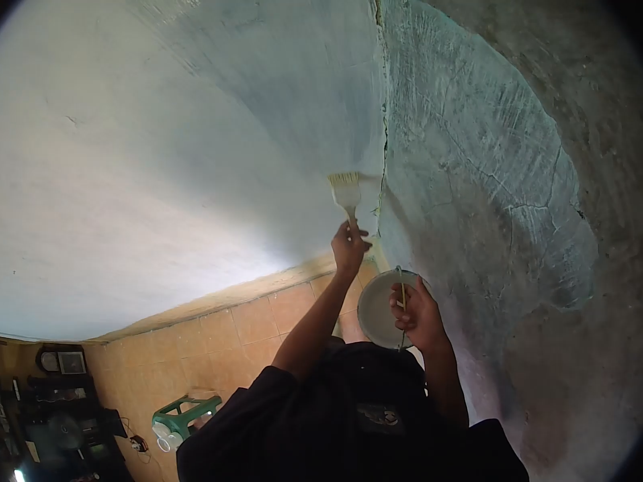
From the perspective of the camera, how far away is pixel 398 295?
17.11 inches

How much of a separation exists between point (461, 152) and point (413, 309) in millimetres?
287

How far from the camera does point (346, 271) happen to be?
533mm

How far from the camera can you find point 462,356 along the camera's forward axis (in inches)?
17.89

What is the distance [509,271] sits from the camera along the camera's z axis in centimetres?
23.0

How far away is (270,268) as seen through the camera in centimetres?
113.7

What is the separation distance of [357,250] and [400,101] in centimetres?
32.3

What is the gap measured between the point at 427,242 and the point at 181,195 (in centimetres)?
52.5

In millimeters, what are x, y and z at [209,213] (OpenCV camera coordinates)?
(-266, -66, 543)

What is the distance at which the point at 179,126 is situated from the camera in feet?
0.97

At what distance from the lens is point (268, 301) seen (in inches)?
63.14

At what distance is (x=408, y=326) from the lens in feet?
1.34

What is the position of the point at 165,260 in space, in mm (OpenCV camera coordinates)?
(-475, 56, 646)

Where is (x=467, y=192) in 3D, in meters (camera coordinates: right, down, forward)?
(0.191, -0.064, 0.279)

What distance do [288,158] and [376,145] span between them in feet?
0.64

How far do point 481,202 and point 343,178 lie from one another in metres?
0.37

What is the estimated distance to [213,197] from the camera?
0.49 m
